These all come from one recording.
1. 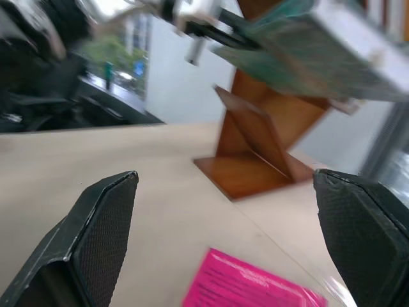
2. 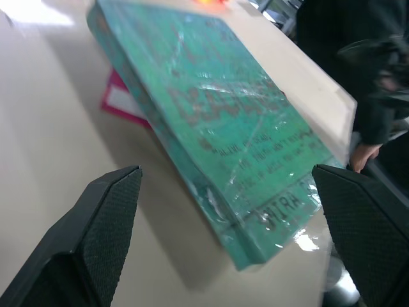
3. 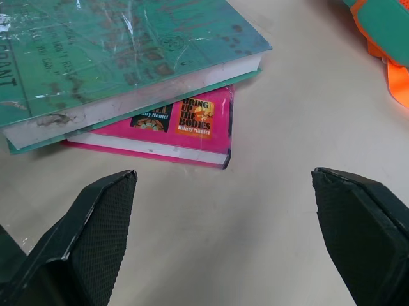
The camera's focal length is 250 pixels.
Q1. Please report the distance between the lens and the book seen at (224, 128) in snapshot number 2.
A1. Its depth is about 6.9 inches.

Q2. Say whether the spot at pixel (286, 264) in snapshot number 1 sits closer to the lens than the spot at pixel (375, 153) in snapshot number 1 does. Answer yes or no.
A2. yes

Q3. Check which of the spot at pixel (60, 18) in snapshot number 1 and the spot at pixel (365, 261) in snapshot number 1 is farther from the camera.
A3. That would be the spot at pixel (60, 18) in snapshot number 1.

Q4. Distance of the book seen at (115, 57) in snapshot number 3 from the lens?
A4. The depth is 7.7 inches.

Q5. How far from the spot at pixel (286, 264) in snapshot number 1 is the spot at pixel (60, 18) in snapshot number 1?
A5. That's roughly 16.0 inches.

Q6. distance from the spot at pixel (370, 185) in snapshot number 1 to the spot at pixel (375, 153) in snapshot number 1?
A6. It comes to 32.7 inches.

